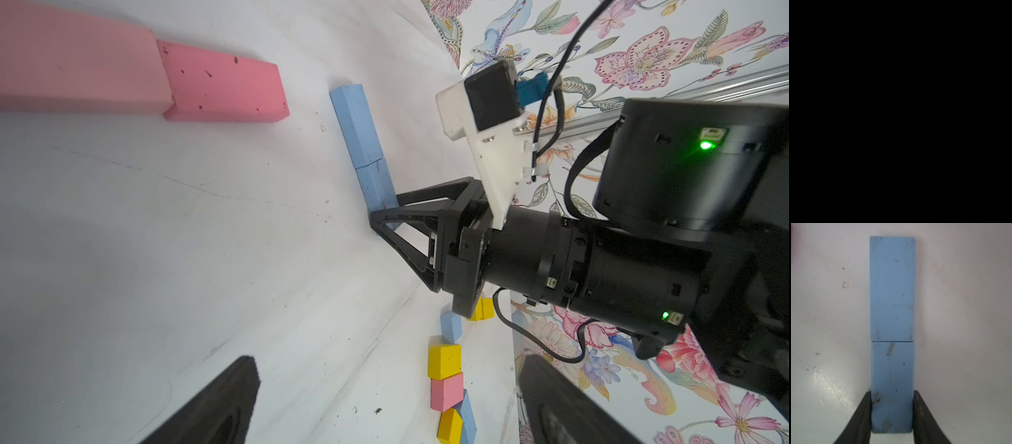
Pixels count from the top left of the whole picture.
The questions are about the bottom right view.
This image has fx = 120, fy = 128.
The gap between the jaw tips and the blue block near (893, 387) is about 2 centimeters.
